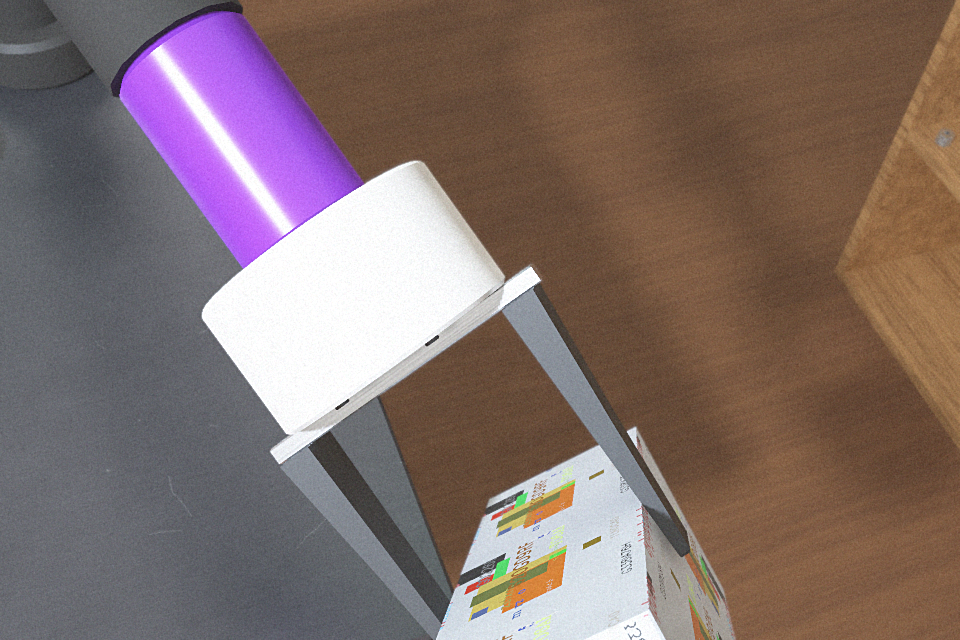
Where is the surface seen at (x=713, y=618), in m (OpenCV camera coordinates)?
(0.077, 0.098, 0.351)

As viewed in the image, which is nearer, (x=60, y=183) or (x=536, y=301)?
(x=536, y=301)

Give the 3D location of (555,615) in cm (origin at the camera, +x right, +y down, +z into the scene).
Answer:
(1.9, 7.6, 27.5)

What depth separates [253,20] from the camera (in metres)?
1.88

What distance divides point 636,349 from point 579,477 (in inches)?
42.24

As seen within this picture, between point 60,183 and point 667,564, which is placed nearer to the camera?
point 667,564

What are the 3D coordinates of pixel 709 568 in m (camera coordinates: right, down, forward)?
(0.090, 0.097, 0.417)

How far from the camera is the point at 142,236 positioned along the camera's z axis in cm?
60.7

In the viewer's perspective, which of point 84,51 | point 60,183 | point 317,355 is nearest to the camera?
point 317,355

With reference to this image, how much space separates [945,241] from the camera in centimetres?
155.9

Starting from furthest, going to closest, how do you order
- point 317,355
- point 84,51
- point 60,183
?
point 60,183, point 84,51, point 317,355

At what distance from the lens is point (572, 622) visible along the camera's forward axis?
0.867 ft

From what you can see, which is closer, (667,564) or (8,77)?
(667,564)

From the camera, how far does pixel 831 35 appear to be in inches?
75.63

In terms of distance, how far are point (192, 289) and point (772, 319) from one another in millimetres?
1074

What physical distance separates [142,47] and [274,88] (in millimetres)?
39

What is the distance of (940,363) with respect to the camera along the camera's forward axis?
1437mm

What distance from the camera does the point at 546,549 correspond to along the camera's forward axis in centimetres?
33.1

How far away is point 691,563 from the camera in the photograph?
0.37m

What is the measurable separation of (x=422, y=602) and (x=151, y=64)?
18.4 centimetres

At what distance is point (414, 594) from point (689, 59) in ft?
5.45

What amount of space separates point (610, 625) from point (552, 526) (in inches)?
3.99

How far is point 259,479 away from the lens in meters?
0.51
